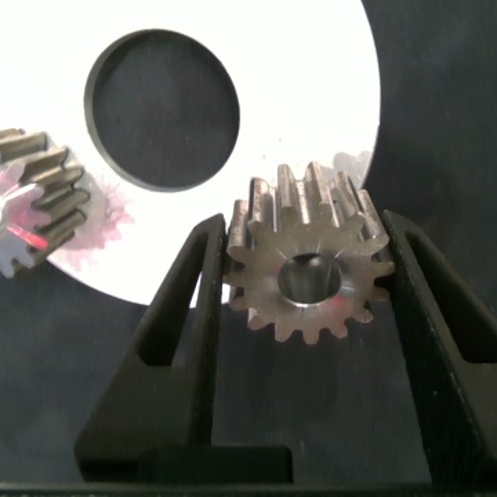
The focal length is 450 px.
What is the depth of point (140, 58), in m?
0.14
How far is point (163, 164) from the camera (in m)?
0.15
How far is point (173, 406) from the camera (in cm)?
6.9
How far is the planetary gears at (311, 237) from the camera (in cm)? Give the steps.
Actual size: about 4.6 cm
Endpoints: (304, 338), (317, 165)
Size in pixels = sqrt((317 - 304)^2 + (338 - 165)^2) = 173 px
Depth = focal length * actual size / size in pixels = 450 * 4.6 / 173 = 12.0 cm
